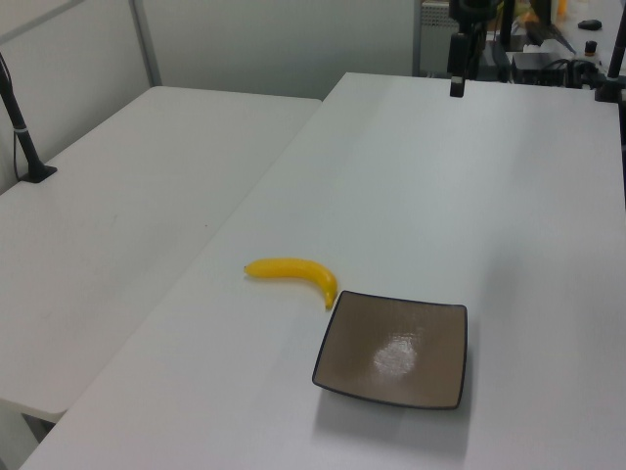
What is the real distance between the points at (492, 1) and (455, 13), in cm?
5.7
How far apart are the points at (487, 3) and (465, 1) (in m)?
0.034
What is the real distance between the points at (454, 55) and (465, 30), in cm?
4.5
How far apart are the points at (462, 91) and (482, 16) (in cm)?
11.7
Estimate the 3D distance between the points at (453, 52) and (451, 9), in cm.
7.3
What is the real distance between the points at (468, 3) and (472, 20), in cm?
2.6
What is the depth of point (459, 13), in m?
0.923
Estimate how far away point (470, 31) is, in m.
0.927
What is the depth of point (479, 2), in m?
0.903
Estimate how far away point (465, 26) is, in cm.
92.7
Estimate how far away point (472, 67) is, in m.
1.033
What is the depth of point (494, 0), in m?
0.910
